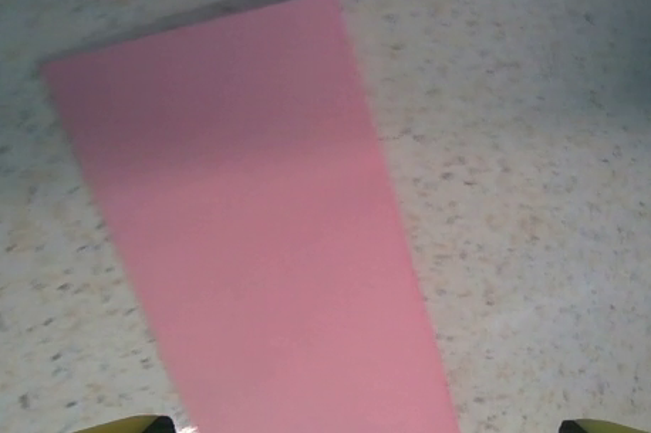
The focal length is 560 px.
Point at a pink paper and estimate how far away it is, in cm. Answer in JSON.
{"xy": [226, 146], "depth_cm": 18.5}
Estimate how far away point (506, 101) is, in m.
0.24
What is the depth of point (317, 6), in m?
0.20
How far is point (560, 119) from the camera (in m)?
0.26
